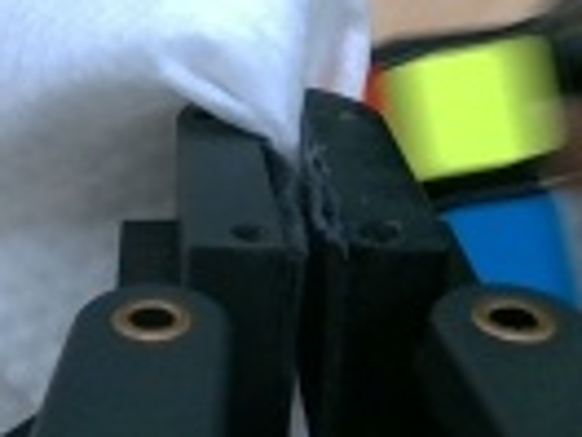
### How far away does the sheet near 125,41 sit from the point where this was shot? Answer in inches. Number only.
4

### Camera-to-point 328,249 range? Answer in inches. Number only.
3

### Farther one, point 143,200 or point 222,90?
point 143,200

